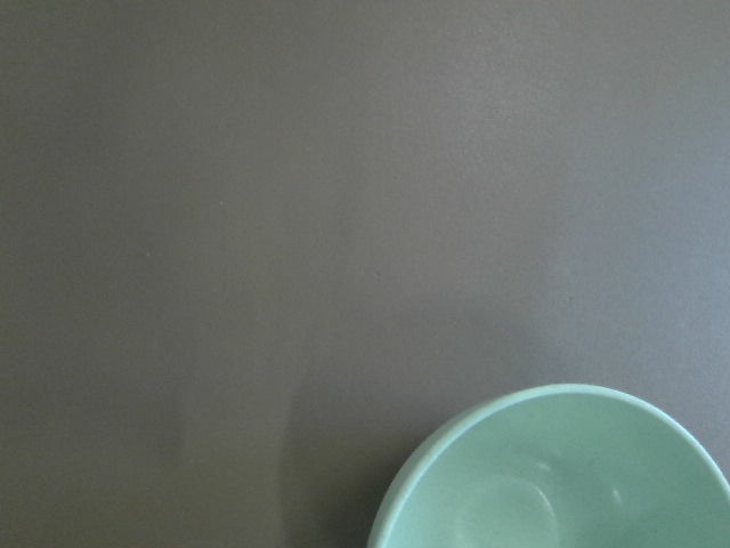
[INFO] lens-to-spot at pixel (559, 514) distance (mm): 204
[INFO] the spot at pixel (45, 369) distance to camera (mm): 186
[INFO] distance from camera to the spot at pixel (323, 266) (mm): 211
[INFO] farther object (the spot at pixel (582, 346) | the spot at pixel (426, 474)): spot at pixel (582, 346)
[INFO] depth at the spot at pixel (325, 422) (mm): 204
[INFO] depth to the spot at pixel (712, 112) (mm): 262
